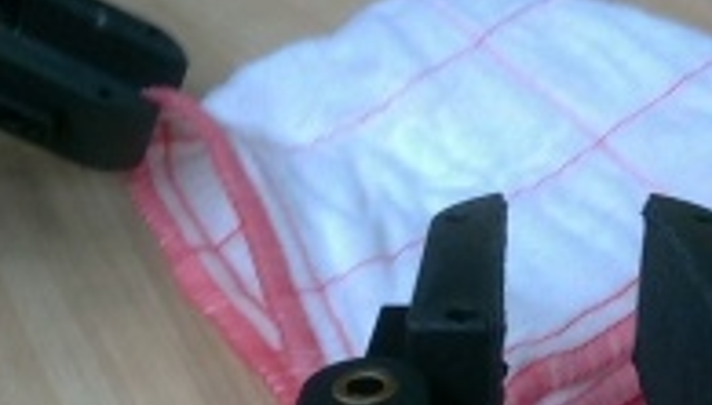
Of the two, pixel (235, 49) and pixel (607, 198), the farther is pixel (235, 49).
Of the two, pixel (670, 63) and pixel (38, 264), the farther is pixel (38, 264).
Of the two, pixel (82, 118) and pixel (695, 220), the farther is pixel (82, 118).
The estimated depth of pixel (224, 114) from the camera is 21.9 cm.
From pixel (695, 220) to pixel (82, 118) it is 14.4 cm.
